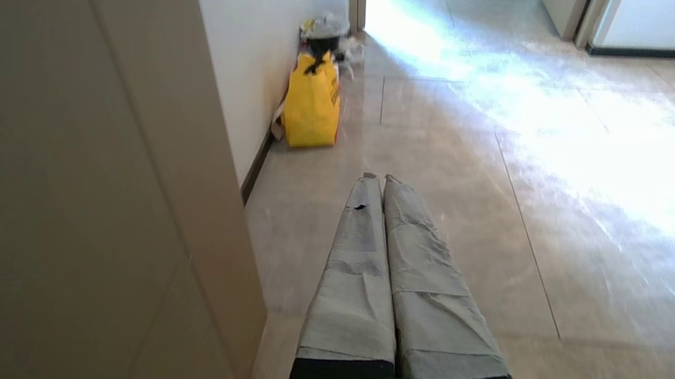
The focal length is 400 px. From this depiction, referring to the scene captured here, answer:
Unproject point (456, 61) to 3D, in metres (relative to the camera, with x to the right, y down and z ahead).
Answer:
(0.566, -0.611, 1.940)

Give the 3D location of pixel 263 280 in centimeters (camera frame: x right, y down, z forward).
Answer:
(-17.4, 21.3, 93.3)

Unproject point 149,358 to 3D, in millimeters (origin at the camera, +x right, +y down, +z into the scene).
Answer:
(-145, 130, 304)

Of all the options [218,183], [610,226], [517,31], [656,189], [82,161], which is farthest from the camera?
[517,31]

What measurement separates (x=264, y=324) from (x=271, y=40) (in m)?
0.93

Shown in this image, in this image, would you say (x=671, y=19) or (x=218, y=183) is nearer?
(x=218, y=183)

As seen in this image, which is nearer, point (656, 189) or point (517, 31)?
point (656, 189)

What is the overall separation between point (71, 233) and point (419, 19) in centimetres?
252.1

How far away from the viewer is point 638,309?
86.3cm

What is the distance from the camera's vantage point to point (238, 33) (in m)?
1.05

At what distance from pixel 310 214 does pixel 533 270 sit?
0.58 metres

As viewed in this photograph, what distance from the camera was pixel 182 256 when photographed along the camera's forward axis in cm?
35.6

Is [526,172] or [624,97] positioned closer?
[526,172]

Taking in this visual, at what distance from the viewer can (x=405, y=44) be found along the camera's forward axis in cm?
210.2

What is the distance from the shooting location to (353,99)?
162.5cm

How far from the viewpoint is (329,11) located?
6.583 ft

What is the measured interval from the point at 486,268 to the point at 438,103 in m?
0.84

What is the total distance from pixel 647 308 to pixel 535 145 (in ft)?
2.15

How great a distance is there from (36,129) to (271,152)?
3.775ft

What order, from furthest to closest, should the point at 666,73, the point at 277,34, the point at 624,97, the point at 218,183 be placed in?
the point at 666,73
the point at 624,97
the point at 277,34
the point at 218,183

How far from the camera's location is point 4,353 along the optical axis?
0.589ft

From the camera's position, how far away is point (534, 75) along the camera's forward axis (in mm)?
1812

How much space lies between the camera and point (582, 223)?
1071 mm
